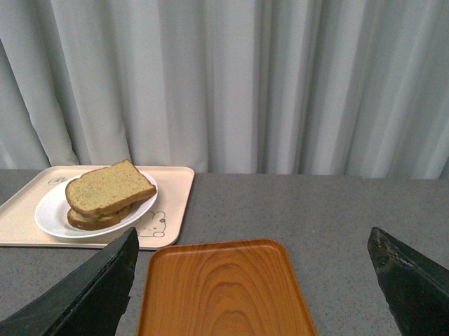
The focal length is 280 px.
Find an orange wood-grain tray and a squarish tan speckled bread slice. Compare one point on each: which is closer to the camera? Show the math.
Orange wood-grain tray: at (226, 288), depth ≈ 40.0 cm
Squarish tan speckled bread slice: at (103, 190), depth ≈ 49.0 cm
Compare the depths: 40.0 < 49.0
Closer to the camera: orange wood-grain tray
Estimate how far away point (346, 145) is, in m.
0.67
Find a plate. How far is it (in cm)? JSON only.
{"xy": [50, 215], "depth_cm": 53.5}
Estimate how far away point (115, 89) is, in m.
0.60
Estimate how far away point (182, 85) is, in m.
0.59
